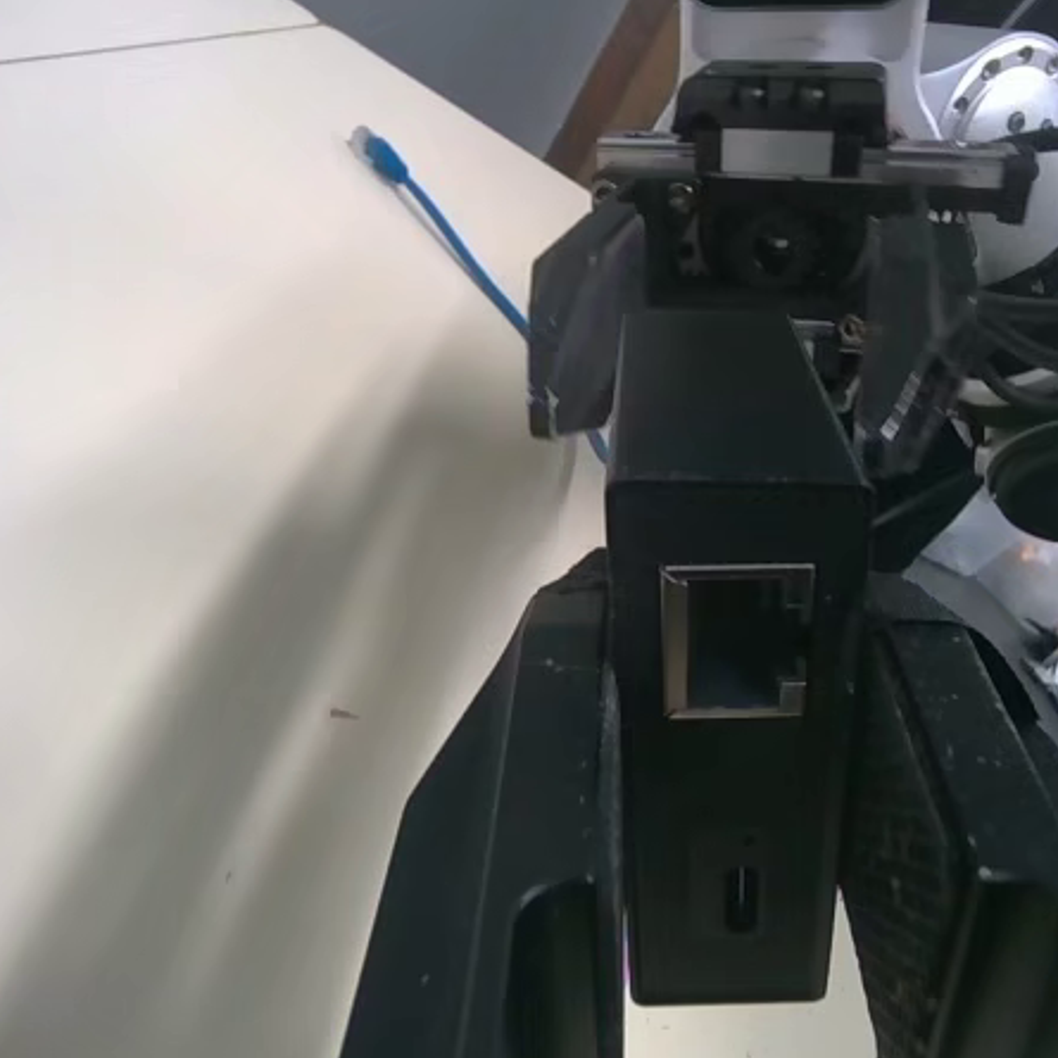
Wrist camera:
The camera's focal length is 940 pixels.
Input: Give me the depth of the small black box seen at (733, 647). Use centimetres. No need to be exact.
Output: Around 7 cm.
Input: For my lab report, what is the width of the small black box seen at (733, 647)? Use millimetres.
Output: Around 19 mm.
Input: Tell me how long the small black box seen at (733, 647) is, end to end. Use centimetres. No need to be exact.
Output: Around 7 cm.
